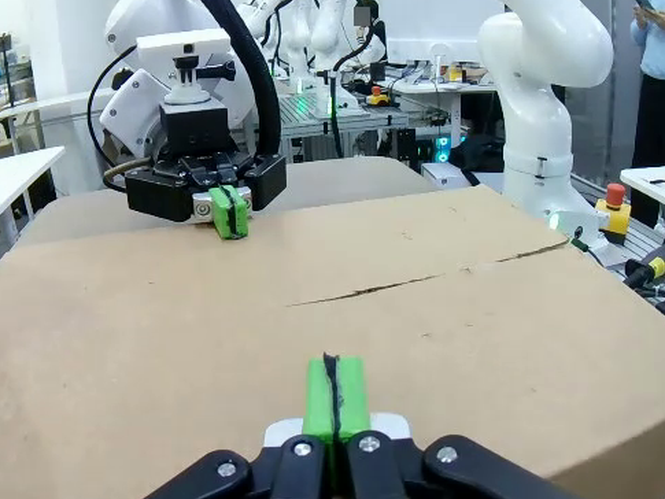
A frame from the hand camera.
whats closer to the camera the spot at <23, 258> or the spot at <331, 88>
spot at <23, 258>
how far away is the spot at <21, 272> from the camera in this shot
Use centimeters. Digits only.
26.3
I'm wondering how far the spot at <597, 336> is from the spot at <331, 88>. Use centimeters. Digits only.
200.9
